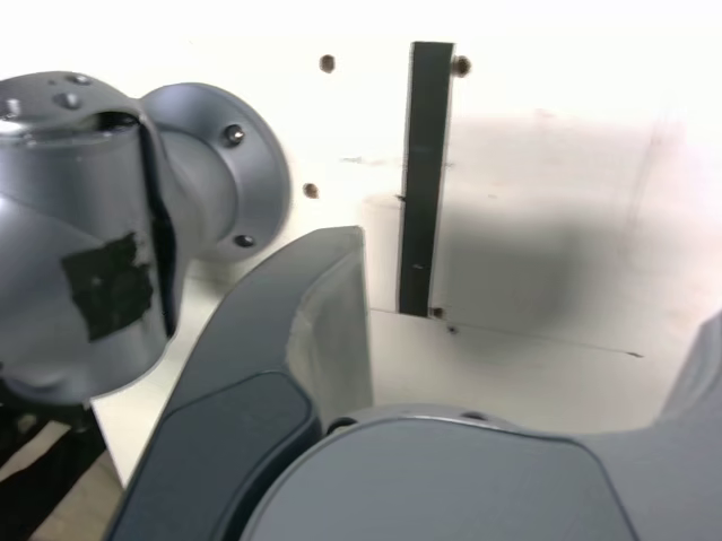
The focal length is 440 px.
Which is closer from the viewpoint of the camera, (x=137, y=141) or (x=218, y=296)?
(x=137, y=141)

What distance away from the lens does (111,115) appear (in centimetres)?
15.5

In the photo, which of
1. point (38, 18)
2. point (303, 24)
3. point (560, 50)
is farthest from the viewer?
point (38, 18)

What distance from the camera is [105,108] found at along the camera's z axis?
0.150 meters

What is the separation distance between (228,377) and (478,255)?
190 millimetres

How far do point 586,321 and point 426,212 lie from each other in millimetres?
108

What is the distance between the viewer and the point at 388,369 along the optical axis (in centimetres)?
29.7

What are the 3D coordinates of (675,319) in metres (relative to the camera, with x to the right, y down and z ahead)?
(0.165, 0.026, 0.231)

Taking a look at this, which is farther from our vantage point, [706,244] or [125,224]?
[706,244]

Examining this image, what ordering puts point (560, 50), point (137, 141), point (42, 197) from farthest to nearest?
1. point (560, 50)
2. point (137, 141)
3. point (42, 197)

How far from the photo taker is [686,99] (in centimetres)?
18.5

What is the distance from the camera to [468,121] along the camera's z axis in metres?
0.211

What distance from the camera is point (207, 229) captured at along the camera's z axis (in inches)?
8.59

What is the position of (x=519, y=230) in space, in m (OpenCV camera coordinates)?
(0.082, -0.021, 0.230)

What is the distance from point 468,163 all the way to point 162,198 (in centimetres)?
14.3

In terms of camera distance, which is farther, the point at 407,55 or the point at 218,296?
the point at 218,296

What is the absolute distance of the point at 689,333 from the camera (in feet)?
0.763

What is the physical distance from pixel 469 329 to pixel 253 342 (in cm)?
20.5

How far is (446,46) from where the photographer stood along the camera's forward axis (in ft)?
0.651

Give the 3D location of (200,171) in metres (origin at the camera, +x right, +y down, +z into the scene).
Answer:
(-0.077, -0.048, 0.212)

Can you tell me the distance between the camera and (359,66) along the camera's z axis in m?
0.211

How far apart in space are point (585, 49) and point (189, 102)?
0.189 metres

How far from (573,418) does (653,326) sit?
79 mm
